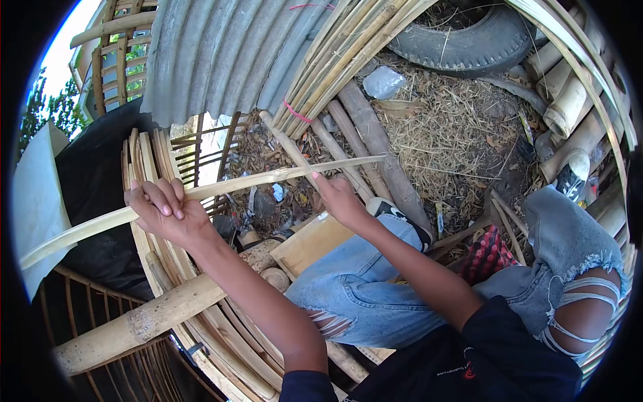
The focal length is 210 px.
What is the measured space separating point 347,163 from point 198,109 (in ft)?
2.18

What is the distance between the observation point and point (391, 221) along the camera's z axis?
60.4 cm

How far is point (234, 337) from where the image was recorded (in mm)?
472

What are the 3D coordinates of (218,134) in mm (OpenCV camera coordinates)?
(-2132, -1208, 3409)

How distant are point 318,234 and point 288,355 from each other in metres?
0.47

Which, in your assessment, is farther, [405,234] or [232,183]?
[405,234]

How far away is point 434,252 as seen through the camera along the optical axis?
28.05 inches

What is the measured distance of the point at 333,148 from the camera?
81.3 centimetres

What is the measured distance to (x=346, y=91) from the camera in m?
0.65

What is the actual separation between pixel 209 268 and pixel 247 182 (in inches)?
5.47

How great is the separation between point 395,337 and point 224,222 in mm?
2004

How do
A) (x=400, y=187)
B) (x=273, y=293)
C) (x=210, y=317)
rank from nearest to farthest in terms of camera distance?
(x=273, y=293), (x=210, y=317), (x=400, y=187)

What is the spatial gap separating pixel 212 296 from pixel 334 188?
404 millimetres

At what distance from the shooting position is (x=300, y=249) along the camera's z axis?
0.63 metres

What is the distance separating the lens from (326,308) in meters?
0.33

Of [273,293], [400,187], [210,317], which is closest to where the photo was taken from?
[273,293]

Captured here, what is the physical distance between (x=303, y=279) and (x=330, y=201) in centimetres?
16.5

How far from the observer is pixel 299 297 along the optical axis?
0.34m

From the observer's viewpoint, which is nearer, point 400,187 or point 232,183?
point 232,183

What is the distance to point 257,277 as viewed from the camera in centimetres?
25.8

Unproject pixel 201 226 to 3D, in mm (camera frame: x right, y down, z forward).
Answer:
(-157, 36, 216)

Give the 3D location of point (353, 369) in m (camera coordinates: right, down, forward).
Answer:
(0.090, 0.618, 0.545)
